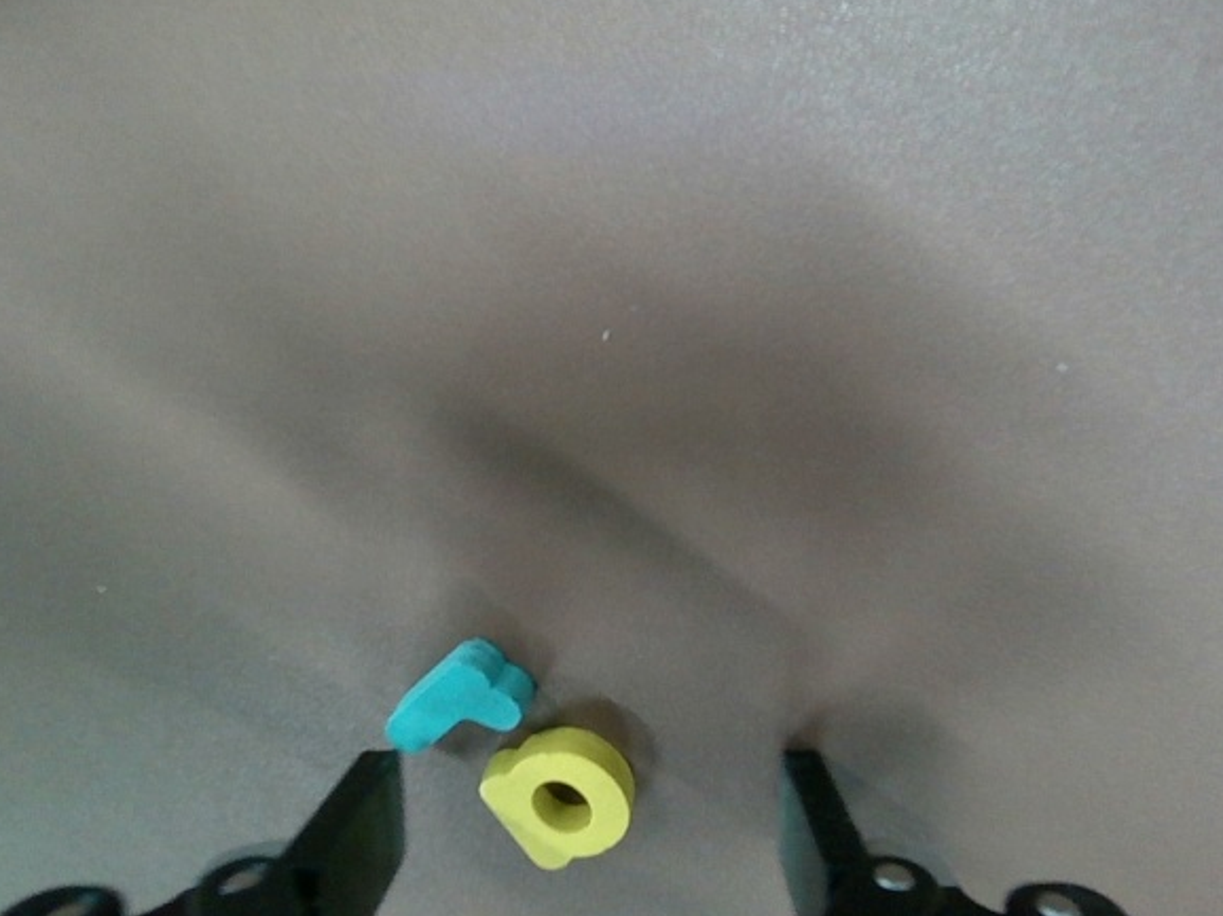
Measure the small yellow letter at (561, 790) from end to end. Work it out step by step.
Real size ≈ 2.6 cm
Edge pixels: (525, 741), (606, 849)
Apparent size = √((606 - 525)² + (849 - 741)²) = 135 px
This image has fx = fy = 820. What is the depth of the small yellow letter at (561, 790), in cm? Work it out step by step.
Distance = focal length × real size / apparent size = 820 × 2.6 / 135 = 15.8 cm
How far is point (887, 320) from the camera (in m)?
0.117
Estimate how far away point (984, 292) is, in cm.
11.4
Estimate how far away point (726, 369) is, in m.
0.122
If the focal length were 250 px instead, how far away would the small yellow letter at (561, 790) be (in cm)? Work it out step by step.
Distance = focal length × real size / apparent size = 250 × 2.6 / 135 = 4.8 cm
